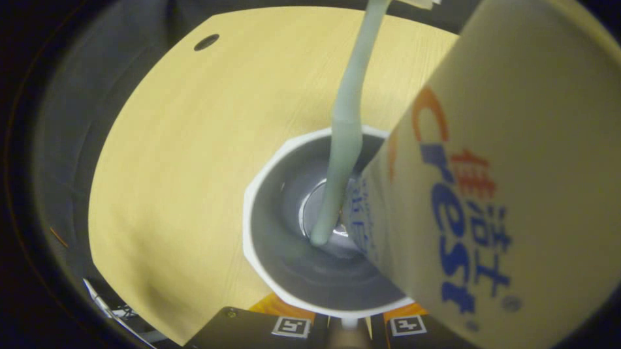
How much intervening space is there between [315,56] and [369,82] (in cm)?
8.0

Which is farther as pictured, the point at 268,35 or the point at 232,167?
the point at 268,35

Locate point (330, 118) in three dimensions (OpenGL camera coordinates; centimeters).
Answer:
(1.7, 6.0, -19.3)

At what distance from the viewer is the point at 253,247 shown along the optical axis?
64mm

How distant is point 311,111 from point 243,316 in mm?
192

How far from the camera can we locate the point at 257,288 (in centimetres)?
16.8

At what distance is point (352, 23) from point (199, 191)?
0.324 m

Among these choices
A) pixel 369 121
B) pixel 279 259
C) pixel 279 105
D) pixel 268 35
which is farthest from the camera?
pixel 268 35

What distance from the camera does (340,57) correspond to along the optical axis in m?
0.212

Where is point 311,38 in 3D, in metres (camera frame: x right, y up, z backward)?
(-0.009, 0.207, -0.230)

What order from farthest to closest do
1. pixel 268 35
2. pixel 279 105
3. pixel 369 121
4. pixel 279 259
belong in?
1. pixel 268 35
2. pixel 279 105
3. pixel 369 121
4. pixel 279 259

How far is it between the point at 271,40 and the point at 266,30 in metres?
0.042

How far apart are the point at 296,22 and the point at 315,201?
0.310 metres

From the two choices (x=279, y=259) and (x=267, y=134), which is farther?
(x=267, y=134)

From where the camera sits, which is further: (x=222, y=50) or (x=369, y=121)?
(x=222, y=50)

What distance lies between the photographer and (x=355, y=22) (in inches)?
9.10

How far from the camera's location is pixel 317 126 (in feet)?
0.630

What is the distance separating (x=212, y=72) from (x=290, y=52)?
11.6cm

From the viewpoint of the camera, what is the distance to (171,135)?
23.0cm

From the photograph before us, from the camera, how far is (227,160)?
20.1 centimetres

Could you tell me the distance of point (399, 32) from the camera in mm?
214

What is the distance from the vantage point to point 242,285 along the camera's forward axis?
0.171 metres

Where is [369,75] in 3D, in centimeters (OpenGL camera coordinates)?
(5.9, 12.3, -19.9)
